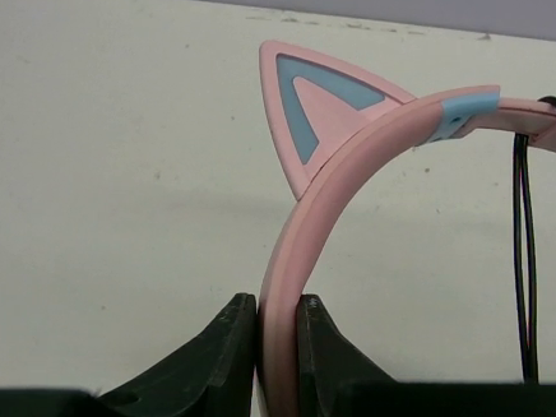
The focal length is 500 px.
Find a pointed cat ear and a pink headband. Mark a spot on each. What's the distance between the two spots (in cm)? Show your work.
Pointed cat ear: pixel (321, 97), depth: about 15.3 cm
Pink headband: pixel (358, 138), depth: about 14.9 cm
Difference across the image: about 1.7 cm
Depth difference = 15.3 - 14.9 = 0.4 cm
Straight-line distance = sqrt(difference across the image^2 + depth difference^2) = sqrt(1.7^2 + 0.4^2) = 1.7 cm
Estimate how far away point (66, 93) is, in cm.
49.0
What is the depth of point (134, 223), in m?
0.44
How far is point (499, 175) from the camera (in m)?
0.50
